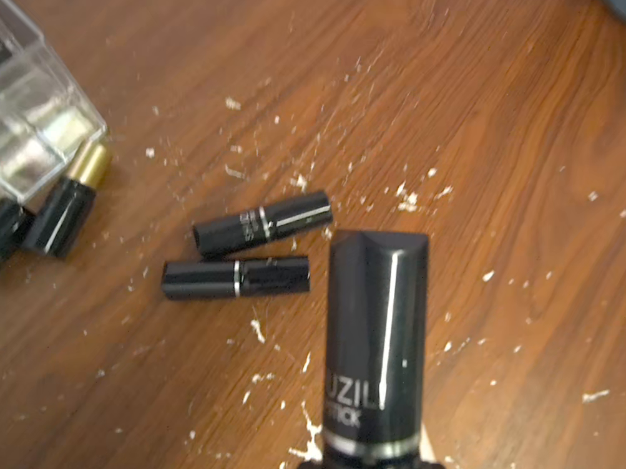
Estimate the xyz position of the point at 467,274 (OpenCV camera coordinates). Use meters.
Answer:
(0.097, 0.024, 0.252)

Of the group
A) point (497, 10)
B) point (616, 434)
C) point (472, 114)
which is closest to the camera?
point (616, 434)

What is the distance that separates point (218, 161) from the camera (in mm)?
269

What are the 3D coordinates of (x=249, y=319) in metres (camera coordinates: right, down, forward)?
(-0.034, 0.044, 0.241)

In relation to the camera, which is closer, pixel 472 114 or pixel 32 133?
pixel 32 133

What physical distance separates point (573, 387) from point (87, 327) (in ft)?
0.901

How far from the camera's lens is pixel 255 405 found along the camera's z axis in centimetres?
22.7

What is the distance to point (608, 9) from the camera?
324 millimetres

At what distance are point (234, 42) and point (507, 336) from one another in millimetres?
255

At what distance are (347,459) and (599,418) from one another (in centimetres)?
22.9

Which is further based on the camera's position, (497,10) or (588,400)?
(497,10)

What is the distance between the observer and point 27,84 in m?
0.232

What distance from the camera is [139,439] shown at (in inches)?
8.76

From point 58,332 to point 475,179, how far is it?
25.6cm

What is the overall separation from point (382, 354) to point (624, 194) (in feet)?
0.946

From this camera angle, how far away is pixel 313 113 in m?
0.282

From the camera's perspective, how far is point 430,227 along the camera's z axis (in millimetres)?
260

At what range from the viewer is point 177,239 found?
0.833 ft

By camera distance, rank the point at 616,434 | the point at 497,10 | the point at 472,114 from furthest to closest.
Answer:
1. the point at 497,10
2. the point at 472,114
3. the point at 616,434

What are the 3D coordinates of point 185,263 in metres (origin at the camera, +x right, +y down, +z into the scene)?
(-0.066, 0.015, 0.234)

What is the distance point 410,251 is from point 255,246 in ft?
0.590

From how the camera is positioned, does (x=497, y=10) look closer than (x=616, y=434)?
No

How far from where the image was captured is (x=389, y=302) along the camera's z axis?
0.254ft
